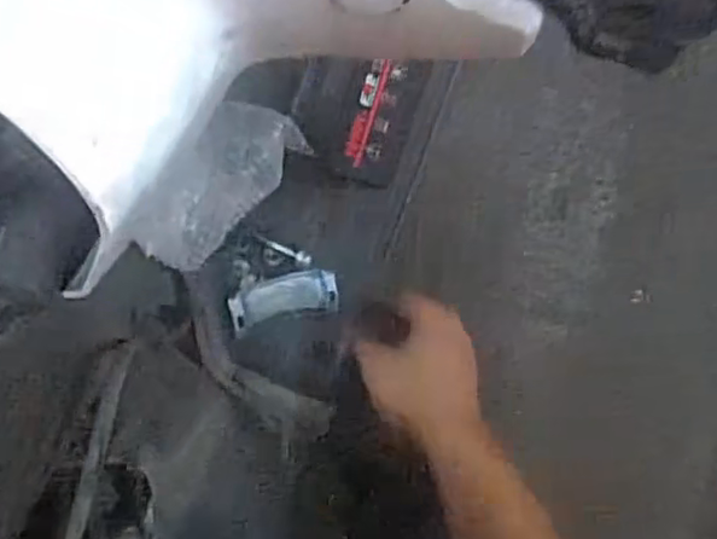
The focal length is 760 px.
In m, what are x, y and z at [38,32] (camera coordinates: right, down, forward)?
(-0.073, -0.054, 0.173)

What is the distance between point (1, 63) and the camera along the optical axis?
171mm

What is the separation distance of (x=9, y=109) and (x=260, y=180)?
0.371m

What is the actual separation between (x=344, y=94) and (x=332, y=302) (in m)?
0.182

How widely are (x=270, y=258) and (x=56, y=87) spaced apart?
46.4 cm

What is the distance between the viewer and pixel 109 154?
19.1 centimetres

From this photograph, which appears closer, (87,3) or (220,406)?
(87,3)

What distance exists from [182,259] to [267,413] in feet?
0.528

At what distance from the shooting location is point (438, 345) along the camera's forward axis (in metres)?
0.498

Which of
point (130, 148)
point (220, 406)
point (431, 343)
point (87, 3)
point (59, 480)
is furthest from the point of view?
point (220, 406)

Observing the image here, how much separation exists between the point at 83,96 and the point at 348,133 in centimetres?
37.3

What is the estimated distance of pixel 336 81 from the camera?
532mm

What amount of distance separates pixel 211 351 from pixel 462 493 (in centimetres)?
24.6

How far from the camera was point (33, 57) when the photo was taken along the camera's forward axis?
0.174 meters

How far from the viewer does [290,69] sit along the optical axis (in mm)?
529

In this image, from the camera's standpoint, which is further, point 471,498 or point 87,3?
point 471,498

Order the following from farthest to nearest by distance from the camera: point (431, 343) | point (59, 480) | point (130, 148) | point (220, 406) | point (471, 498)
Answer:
point (220, 406), point (431, 343), point (471, 498), point (59, 480), point (130, 148)

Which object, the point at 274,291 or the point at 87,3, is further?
the point at 274,291

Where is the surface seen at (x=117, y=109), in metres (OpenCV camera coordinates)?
(-0.059, -0.039, 0.187)

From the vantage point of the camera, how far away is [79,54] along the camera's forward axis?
177 millimetres

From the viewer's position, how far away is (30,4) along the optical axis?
17.1cm

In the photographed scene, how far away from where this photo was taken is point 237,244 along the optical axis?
2.070 ft

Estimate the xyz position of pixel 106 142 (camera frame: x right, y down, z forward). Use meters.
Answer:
(-0.062, -0.031, 0.188)
